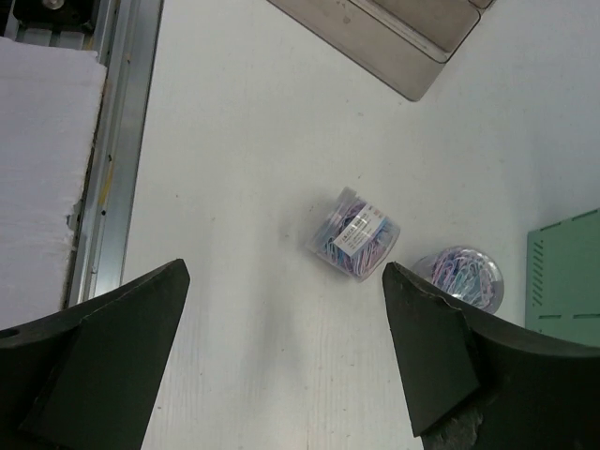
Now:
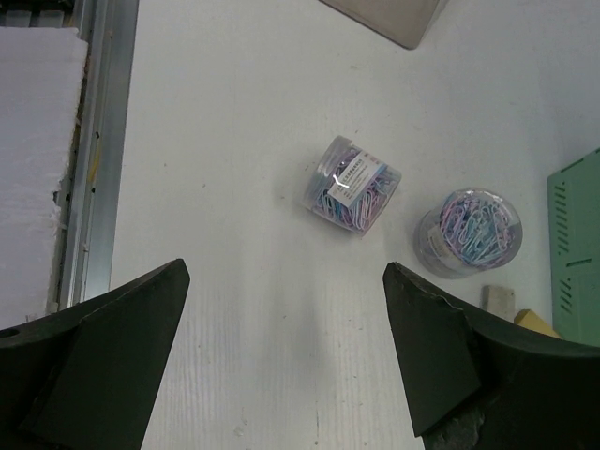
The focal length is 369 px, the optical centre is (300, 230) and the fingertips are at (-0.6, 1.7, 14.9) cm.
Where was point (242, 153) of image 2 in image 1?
[251, 190]
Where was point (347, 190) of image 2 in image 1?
[351, 241]
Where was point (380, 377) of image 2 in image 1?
[367, 411]
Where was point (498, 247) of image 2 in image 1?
[481, 301]
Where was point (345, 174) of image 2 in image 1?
[351, 227]
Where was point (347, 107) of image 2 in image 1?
[352, 153]
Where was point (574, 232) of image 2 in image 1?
[547, 287]
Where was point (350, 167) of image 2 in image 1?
[355, 220]
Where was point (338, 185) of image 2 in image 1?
[344, 236]
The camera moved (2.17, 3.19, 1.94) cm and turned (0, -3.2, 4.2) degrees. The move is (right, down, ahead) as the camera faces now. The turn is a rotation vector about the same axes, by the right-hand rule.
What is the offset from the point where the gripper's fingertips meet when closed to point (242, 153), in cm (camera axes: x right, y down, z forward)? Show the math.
Same point in image 1: (251, 190)
Lens distortion: small
Corrected for the turn = (251, 190) rotated by (0, 3.2, -4.2) degrees = (269, 193)
Parallax in y = 193 − 153 = 40 px
Pixels from centre = 193 − 230 = -37 px
Depth = (focal length × move down − pixels from centre × move ahead) ÷ parallax = (369 × 3.19 − (-37) × 1.94) ÷ 40 = (1177.11 − (-71.78)) ÷ 40 = 1248.89 ÷ 40 = 31.2 cm
Right of the camera = (x − centre x) × depth ÷ focal length = (242 − 300) × 31.2 ÷ 369 = -4.9 cm
Down from the camera = (y − centre y) × depth ÷ focal length = (153 − 230) × 31.2 ÷ 369 = -6.5 cm
Offset = (right, down, depth) − fingertips = (-4.9, -6.5, 31.2) − (-0.6, 1.7, 14.9) = (-4.3, -8.2, 16.3) cm
Between the fingers? no
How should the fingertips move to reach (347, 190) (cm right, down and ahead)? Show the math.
Same point in image 1: (351, 241)
Lens distortion: small
Corrected for the turn = (351, 241) rotated by (0, 3.2, -4.2) degrees = (373, 237)
Parallax in y = 237 − 190 = 47 px
Pixels from centre = 237 − 230 = 7 px
Depth = (focal length × move down − pixels from centre × move ahead) ÷ parallax = (369 × 3.19 − 7 × 1.94) ÷ 47 = (1177.11 − 13.58) ÷ 47 = 1163.53 ÷ 47 = 24.8 cm
Right of the camera = (x − centre x) × depth ÷ focal length = (347 − 300) × 24.8 ÷ 369 = 3.2 cm
Down from the camera = (y − centre y) × depth ÷ focal length = (190 − 230) × 24.8 ÷ 369 = -2.7 cm
Offset = (right, down, depth) − fingertips = (3.2, -2.7, 24.8) − (-0.6, 1.7, 14.9) = (3.8, -4.4, 9.9) cm
Between the fingers? no
